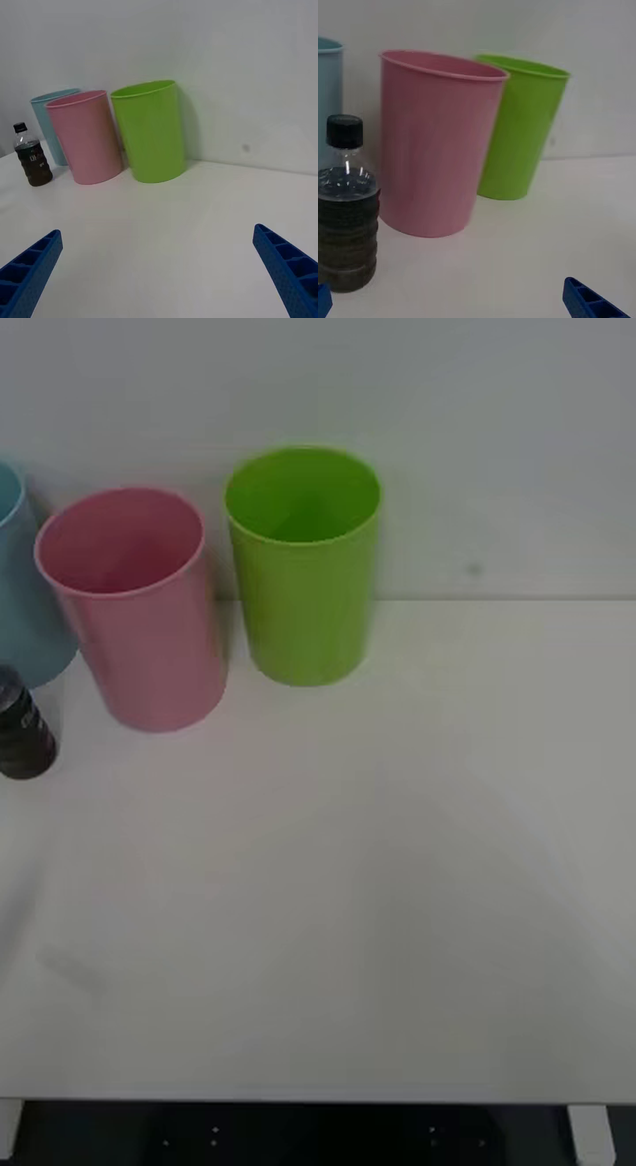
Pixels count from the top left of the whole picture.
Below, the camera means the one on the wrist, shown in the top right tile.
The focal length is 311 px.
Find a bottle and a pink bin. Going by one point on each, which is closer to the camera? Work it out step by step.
Bottle: at (345, 205), depth ≈ 27.6 cm
Pink bin: at (437, 140), depth ≈ 35.9 cm
Compare the depths: 27.6 < 35.9
Answer: bottle
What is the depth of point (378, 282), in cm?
35.0
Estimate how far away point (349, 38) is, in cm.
45.7
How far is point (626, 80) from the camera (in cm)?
70.5
